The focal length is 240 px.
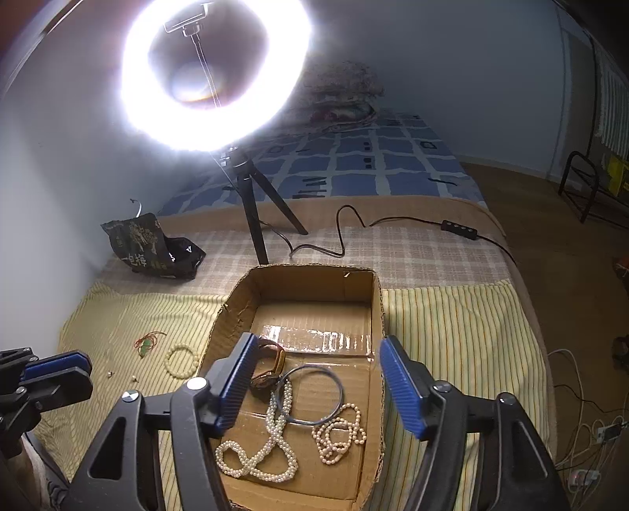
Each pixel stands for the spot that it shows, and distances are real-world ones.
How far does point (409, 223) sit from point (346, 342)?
0.261 m

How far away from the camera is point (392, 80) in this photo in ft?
3.423

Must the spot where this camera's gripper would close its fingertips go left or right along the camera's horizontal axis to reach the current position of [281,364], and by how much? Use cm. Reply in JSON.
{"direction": "left", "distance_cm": 4.0}

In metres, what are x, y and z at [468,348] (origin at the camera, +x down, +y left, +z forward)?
(0.091, -0.184, 0.240)

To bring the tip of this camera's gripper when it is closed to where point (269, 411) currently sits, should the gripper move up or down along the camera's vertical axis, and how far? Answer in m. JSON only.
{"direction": "down", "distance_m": 0.112}

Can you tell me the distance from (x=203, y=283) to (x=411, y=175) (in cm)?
56.7

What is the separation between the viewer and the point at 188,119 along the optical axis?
0.249m

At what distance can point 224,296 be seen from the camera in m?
0.351

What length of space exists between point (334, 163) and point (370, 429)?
2.271 ft

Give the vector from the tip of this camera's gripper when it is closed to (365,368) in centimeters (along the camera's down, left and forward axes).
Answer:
(7.1, -5.4, 12.5)

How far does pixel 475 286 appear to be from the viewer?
295 millimetres

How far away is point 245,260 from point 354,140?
2.233 feet

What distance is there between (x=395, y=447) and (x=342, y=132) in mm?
1071

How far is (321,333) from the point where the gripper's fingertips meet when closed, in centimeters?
16.7

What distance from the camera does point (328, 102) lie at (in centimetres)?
81.9

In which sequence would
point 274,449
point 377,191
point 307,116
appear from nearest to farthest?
point 274,449, point 377,191, point 307,116

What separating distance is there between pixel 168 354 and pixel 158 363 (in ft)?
0.085

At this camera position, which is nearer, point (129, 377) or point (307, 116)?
point (129, 377)

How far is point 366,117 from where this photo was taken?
861 millimetres

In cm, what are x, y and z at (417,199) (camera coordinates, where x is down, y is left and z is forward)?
(-15.9, -21.7, 47.1)

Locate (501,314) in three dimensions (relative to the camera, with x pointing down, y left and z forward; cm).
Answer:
(5.6, -24.9, 25.4)

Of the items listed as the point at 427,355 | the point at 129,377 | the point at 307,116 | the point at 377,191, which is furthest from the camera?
the point at 307,116

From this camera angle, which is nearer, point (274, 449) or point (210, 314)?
point (274, 449)

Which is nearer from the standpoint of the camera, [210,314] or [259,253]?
[210,314]

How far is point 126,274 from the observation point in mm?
460

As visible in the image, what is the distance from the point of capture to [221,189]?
27.11 inches

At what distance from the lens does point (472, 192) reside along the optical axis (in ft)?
1.600
